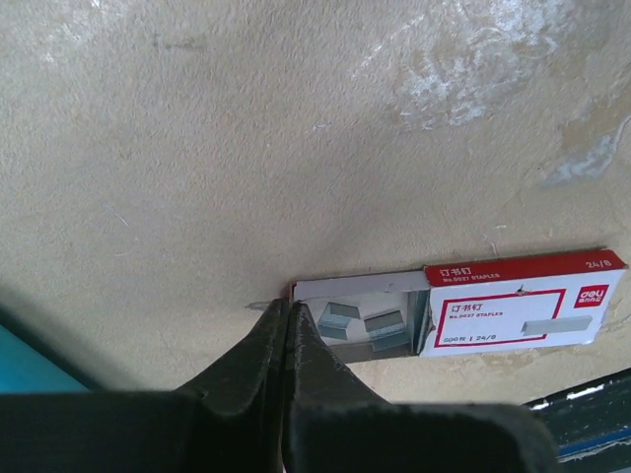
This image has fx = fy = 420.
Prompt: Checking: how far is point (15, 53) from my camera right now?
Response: 93 millimeters

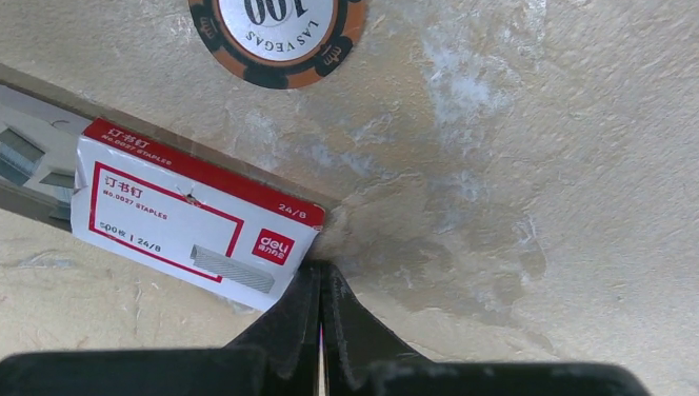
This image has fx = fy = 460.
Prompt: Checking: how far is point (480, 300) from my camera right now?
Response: 151 millimeters

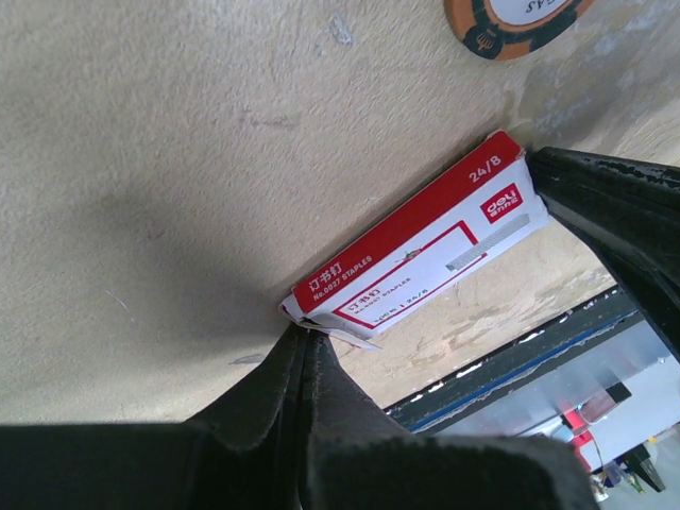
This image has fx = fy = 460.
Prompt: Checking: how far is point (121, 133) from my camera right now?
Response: 72 millimeters

